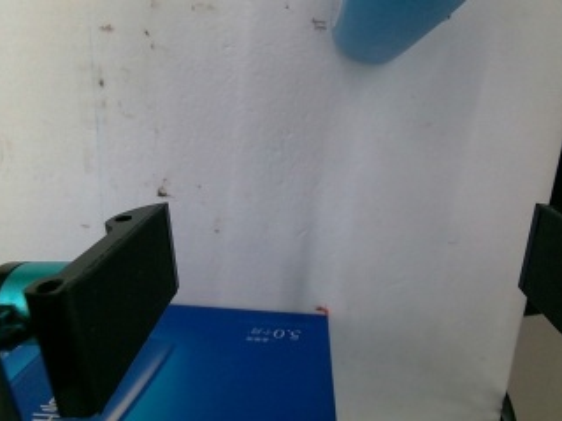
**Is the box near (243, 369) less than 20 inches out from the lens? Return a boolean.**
True

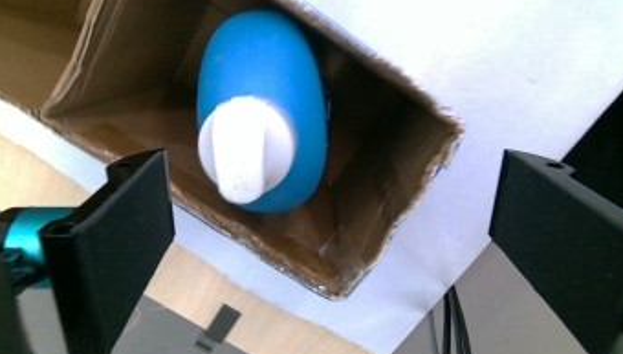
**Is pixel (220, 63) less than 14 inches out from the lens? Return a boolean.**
True

